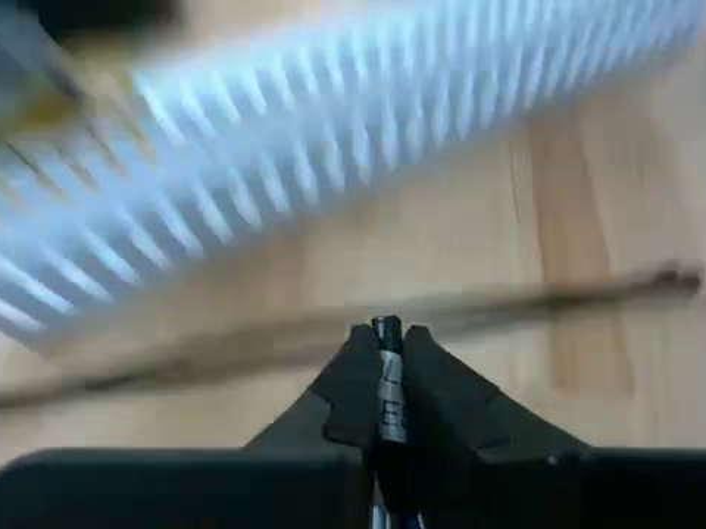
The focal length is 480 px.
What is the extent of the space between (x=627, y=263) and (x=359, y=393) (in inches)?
7.52

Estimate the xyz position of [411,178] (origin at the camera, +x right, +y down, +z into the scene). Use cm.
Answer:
(3.0, -4.5, 25.0)

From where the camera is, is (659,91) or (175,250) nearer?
(175,250)

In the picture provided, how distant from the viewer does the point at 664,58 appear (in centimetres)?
29.0

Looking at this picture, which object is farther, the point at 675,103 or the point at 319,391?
the point at 675,103

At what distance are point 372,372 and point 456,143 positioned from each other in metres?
0.21

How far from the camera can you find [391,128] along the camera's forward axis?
0.765ft

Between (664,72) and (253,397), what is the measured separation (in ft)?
0.97

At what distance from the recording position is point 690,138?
25.4 cm

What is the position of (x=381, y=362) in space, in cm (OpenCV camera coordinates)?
(0.5, 1.8, 8.6)

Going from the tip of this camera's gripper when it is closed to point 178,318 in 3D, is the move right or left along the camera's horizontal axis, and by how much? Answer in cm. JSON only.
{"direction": "left", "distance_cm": 8.8}

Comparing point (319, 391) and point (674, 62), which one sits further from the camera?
point (674, 62)

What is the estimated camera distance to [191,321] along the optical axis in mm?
213

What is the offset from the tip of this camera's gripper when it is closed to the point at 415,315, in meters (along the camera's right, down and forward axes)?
(0.018, 0.002, 0.099)

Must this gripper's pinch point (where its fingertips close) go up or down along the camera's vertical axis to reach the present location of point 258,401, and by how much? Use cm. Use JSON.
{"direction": "down", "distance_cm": 3.6}

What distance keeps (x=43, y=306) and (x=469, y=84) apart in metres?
0.22

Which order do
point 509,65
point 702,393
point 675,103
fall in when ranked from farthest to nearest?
point 675,103, point 509,65, point 702,393

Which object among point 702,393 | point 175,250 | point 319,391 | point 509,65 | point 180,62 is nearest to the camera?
point 319,391

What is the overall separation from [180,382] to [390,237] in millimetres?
115

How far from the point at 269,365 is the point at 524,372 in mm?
105

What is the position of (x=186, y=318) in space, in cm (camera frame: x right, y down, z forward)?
(-7.5, 2.4, 21.4)

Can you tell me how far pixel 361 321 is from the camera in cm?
20.9

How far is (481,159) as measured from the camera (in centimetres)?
25.4

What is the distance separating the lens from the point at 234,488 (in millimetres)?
35

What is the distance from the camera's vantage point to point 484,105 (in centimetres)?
25.4

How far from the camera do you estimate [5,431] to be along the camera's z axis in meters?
0.19

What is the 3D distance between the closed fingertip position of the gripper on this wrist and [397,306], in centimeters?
10.2
